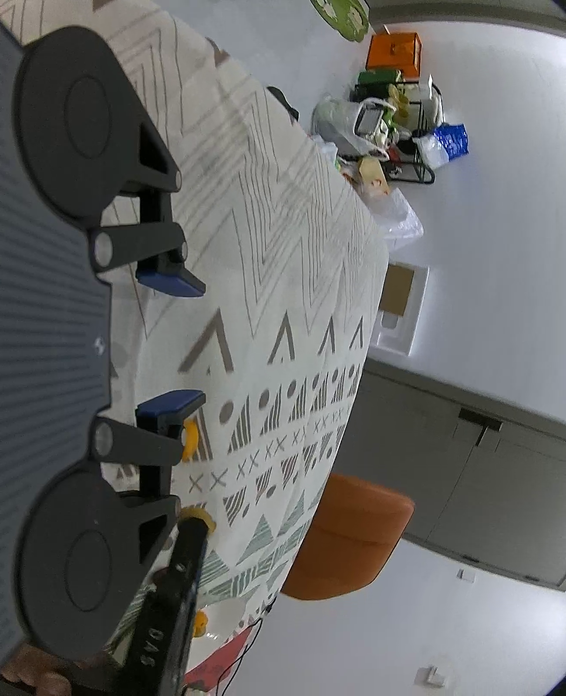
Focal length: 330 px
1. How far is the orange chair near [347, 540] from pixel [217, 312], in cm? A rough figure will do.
80
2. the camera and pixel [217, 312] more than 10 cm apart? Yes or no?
yes
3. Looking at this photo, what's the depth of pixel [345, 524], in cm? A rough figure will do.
72
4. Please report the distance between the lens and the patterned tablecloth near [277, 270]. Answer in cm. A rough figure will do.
25
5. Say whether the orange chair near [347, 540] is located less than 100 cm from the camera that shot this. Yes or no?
yes
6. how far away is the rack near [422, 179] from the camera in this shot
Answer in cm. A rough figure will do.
141
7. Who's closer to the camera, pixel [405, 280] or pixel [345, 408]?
pixel [345, 408]
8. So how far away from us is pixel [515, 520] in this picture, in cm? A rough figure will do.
114
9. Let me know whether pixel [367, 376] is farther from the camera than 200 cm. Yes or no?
no
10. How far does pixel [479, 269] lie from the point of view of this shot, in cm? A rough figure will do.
133
